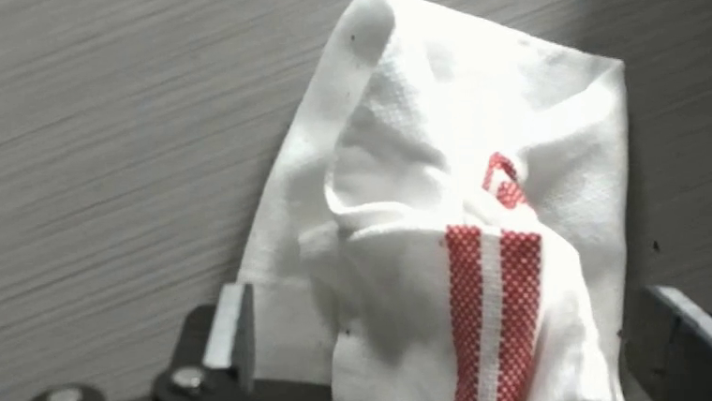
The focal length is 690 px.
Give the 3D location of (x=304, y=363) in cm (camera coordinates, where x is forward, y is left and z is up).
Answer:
(24.7, 1.9, -6.0)

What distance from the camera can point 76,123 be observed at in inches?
9.53

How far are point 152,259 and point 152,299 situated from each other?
0.049 ft

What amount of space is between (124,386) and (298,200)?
0.326 feet

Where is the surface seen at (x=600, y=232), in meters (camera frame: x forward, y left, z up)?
(0.233, -0.080, -0.011)

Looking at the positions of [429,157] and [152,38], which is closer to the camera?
[429,157]

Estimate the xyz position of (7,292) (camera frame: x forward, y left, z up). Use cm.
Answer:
(24.4, 12.8, -3.4)

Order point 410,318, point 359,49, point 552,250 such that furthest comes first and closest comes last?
1. point 359,49
2. point 410,318
3. point 552,250

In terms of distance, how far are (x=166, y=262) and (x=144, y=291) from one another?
0.045 ft

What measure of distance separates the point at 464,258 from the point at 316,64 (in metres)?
0.109

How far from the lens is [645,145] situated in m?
0.259

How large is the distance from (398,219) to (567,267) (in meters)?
0.046

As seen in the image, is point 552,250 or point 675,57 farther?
point 675,57

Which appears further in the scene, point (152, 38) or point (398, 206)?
point (152, 38)

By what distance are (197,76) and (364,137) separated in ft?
0.257

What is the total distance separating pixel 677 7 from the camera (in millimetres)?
257

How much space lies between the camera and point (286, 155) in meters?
0.231

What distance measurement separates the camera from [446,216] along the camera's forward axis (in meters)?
0.182

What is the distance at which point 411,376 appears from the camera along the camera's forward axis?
20.1 centimetres

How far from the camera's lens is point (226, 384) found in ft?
0.362

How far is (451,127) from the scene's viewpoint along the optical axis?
203 millimetres

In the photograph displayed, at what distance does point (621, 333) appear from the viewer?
0.251 m

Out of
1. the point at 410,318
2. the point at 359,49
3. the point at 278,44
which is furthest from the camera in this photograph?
the point at 278,44
